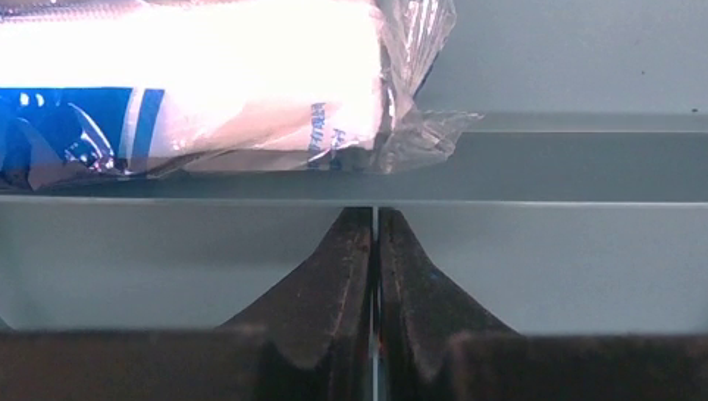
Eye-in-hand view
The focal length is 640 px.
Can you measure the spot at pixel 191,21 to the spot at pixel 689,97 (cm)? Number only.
10.4
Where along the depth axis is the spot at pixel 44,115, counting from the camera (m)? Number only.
0.107
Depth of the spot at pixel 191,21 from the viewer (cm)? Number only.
10.2
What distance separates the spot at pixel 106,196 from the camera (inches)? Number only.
4.5
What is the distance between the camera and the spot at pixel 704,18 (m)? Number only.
0.122
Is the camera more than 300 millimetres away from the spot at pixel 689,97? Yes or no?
No
